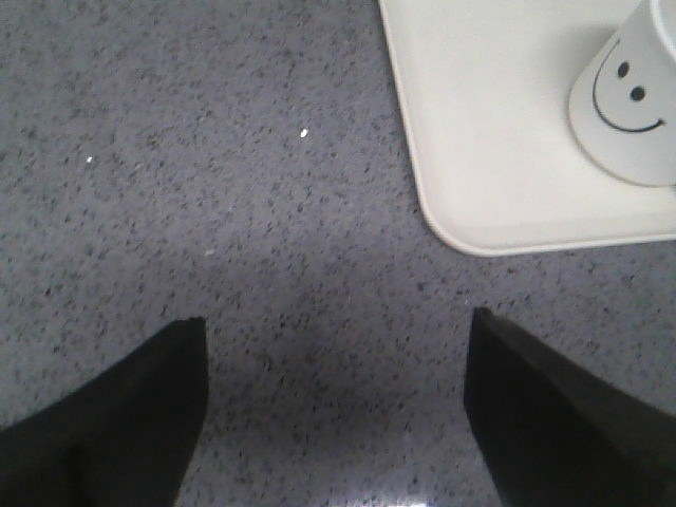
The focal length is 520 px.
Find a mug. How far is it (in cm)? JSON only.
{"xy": [632, 106], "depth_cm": 25.7}
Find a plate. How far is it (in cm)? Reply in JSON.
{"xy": [496, 138], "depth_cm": 29.9}
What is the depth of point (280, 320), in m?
0.251
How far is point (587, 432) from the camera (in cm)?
7.2
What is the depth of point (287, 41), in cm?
30.8
